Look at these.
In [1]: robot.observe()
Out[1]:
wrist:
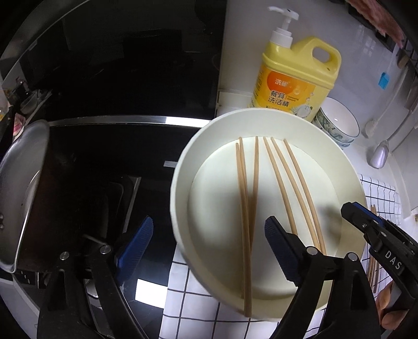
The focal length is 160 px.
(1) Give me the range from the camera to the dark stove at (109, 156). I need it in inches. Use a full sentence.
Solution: The range from the camera to the dark stove at (109, 156) is 10.5 inches.
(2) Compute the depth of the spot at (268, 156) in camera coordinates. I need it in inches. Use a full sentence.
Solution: The distance from the camera to the spot at (268, 156) comes out to 9.9 inches.
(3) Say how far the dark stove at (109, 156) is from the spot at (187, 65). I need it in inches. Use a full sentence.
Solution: Measured in 3D, the distance from the dark stove at (109, 156) to the spot at (187, 65) is 8.6 inches.
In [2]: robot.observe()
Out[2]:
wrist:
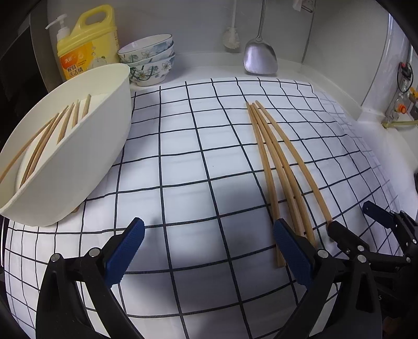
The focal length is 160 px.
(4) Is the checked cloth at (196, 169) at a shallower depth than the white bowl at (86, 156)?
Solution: No.
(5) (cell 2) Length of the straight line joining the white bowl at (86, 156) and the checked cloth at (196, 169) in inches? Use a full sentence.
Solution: The direct distance between the white bowl at (86, 156) and the checked cloth at (196, 169) works out to 4.3 inches.
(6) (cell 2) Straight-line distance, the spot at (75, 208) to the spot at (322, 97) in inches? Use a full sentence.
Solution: The real-world distance between the spot at (75, 208) and the spot at (322, 97) is approximately 19.1 inches.
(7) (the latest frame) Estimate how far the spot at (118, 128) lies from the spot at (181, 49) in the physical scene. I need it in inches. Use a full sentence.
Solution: The real-world distance between the spot at (181, 49) and the spot at (118, 128) is approximately 12.4 inches.
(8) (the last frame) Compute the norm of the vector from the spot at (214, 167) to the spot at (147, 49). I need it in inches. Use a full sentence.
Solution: The 3D distance between the spot at (214, 167) and the spot at (147, 49) comes to 9.6 inches.
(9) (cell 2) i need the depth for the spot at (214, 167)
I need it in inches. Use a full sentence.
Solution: The estimated depth of the spot at (214, 167) from the camera is 6.6 inches.
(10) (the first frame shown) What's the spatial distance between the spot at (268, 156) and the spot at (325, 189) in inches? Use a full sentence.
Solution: distance from the spot at (268, 156) to the spot at (325, 189) is roughly 4.9 inches
